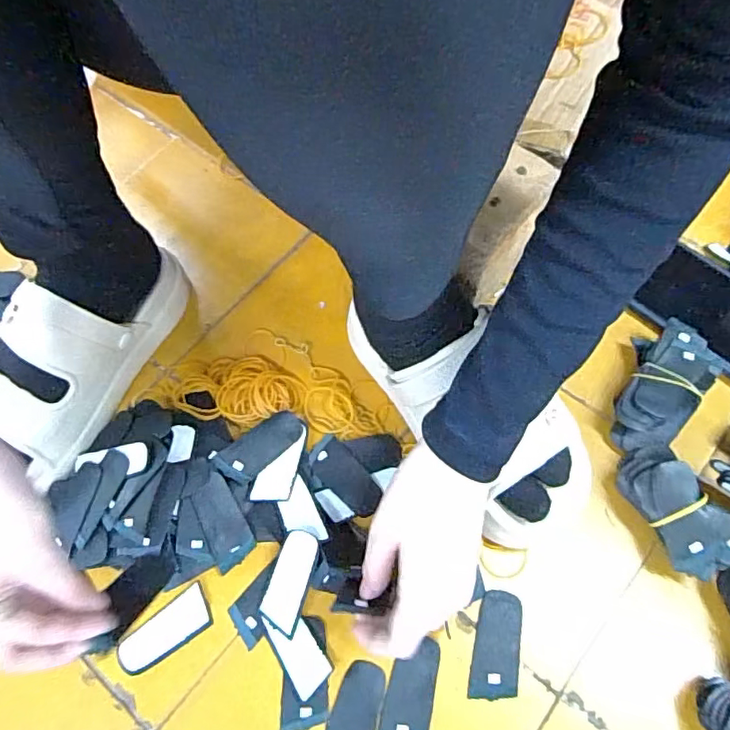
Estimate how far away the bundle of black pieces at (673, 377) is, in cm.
45.5
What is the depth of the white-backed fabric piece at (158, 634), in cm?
42.0
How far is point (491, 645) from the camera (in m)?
0.41
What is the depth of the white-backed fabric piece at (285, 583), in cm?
42.2
